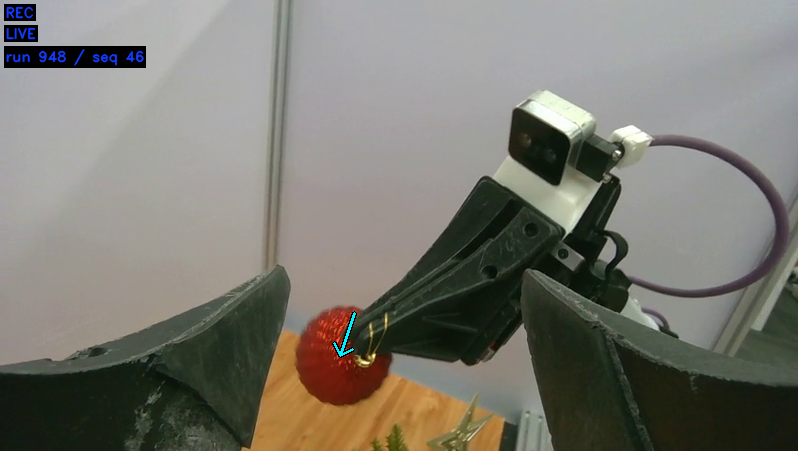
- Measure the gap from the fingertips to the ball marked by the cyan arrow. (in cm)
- 7.3 cm.
